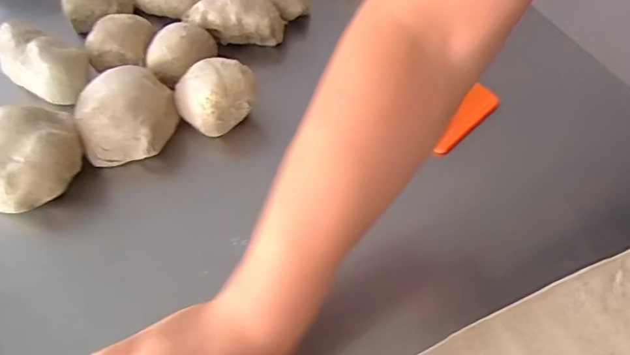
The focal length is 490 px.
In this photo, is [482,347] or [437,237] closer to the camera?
[482,347]

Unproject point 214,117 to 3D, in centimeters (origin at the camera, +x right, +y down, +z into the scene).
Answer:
(-10.8, -6.5, 52.3)

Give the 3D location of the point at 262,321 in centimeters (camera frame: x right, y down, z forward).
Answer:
(-3.6, 10.0, 33.7)

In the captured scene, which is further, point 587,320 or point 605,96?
point 605,96

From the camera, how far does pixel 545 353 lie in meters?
0.389

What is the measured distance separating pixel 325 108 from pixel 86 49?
0.427 metres

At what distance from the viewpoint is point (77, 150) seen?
505 millimetres

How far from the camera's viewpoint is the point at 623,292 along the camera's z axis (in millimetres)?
413

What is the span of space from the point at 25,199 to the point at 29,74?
0.180m

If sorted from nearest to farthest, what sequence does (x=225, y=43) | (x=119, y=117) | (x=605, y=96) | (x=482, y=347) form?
(x=482, y=347) < (x=119, y=117) < (x=605, y=96) < (x=225, y=43)

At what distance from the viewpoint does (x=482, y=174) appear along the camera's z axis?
0.608m

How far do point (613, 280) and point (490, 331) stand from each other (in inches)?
4.75

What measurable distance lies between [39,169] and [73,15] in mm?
294

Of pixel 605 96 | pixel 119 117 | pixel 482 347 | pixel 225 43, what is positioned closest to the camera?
pixel 482 347

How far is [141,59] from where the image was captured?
607mm

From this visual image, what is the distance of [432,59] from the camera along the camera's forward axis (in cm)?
29.3

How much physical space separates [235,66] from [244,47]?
13.1 cm

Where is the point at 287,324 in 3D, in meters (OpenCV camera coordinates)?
(-0.019, 0.102, 0.340)

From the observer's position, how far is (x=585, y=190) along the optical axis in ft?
1.915

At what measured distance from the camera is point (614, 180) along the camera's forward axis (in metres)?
0.572

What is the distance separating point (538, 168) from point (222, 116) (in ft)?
1.265

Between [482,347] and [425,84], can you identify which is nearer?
[425,84]

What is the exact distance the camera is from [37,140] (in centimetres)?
47.8
